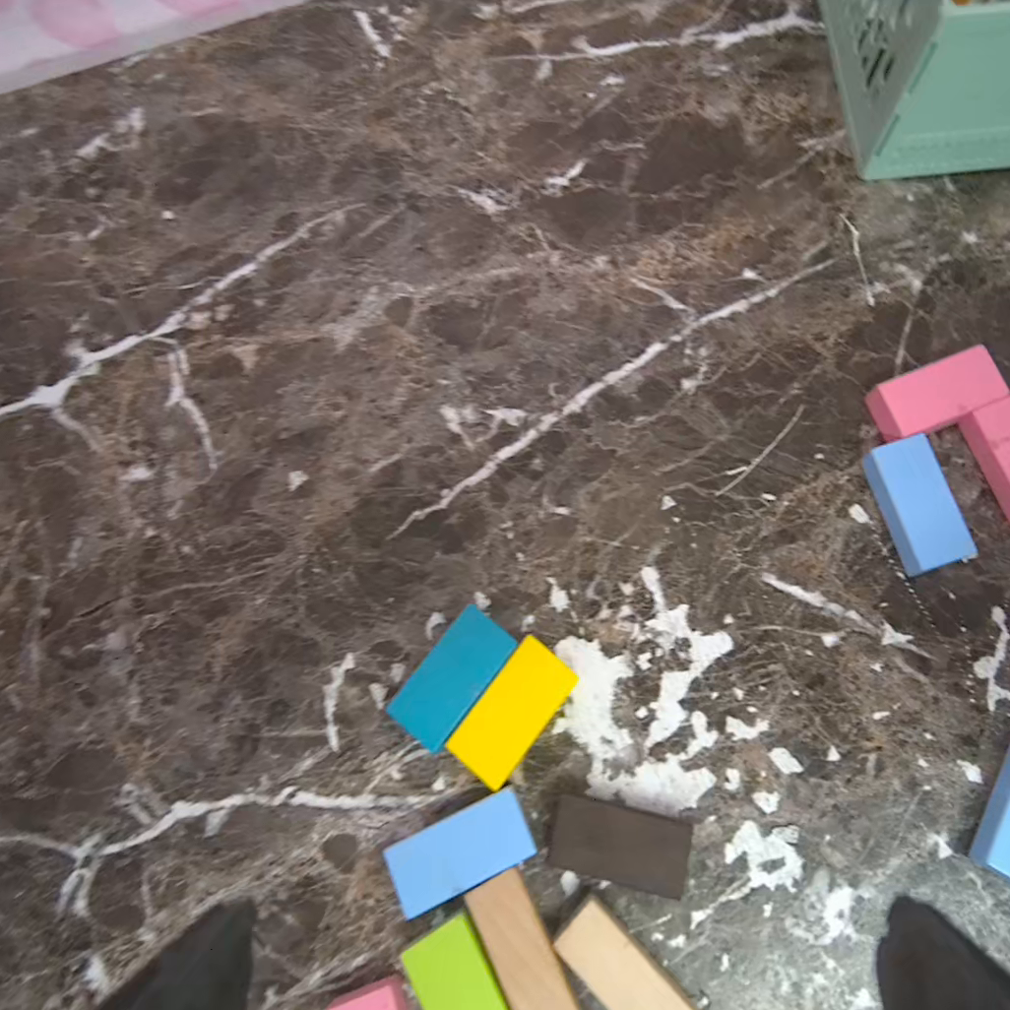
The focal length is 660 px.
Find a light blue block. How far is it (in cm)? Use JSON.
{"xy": [458, 852], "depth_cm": 28.4}
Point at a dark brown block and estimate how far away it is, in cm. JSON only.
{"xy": [622, 846], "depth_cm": 28.4}
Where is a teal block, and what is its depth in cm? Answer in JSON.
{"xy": [451, 677], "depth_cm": 30.2}
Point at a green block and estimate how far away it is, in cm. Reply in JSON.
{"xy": [462, 1006], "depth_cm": 27.1}
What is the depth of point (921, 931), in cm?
9.0
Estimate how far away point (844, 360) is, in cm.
35.3
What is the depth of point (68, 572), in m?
0.33
